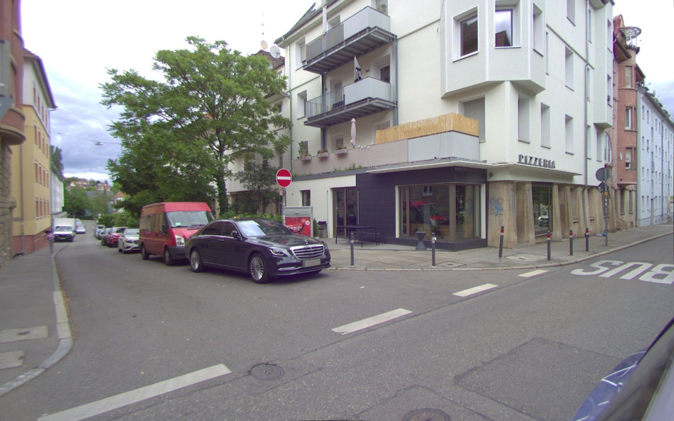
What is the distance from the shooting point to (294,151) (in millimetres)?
24186

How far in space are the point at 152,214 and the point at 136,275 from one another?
4537mm

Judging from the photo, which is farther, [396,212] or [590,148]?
[590,148]

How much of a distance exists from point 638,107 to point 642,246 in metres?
25.2

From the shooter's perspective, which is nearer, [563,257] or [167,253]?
[563,257]

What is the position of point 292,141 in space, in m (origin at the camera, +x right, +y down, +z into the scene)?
(-2.76, -4.35, 24.34)

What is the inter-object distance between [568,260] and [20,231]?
33446 mm

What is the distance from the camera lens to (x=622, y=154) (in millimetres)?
24196

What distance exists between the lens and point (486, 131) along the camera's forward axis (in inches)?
543

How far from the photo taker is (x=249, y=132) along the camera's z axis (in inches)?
957

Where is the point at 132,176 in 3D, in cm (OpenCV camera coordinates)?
(-1704, -248, 2973)

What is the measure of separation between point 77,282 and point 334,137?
49.5 feet

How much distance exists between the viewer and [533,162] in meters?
13.5

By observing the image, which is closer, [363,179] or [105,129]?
[363,179]

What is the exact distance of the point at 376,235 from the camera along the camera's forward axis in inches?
597

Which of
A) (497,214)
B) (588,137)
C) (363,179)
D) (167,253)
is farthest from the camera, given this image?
(588,137)

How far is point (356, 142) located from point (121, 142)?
1447 cm

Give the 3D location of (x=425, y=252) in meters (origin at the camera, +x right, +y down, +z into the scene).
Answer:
(3.11, 1.47, 11.65)

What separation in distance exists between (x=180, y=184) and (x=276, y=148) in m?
8.67

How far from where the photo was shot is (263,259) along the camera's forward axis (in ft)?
25.8

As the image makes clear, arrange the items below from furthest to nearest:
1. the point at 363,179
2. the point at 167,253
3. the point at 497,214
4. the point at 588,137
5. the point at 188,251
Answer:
the point at 588,137 > the point at 363,179 > the point at 497,214 > the point at 167,253 > the point at 188,251

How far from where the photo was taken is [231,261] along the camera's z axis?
345 inches

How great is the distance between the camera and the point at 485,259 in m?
10.2
